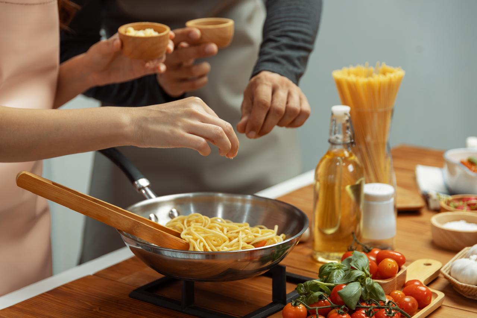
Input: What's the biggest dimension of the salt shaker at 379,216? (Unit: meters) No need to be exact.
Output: 0.1
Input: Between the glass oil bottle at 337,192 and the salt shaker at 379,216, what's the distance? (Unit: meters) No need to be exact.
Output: 0.1
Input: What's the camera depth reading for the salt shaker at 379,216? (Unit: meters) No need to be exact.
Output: 1.4
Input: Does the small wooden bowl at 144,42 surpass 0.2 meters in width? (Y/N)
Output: N
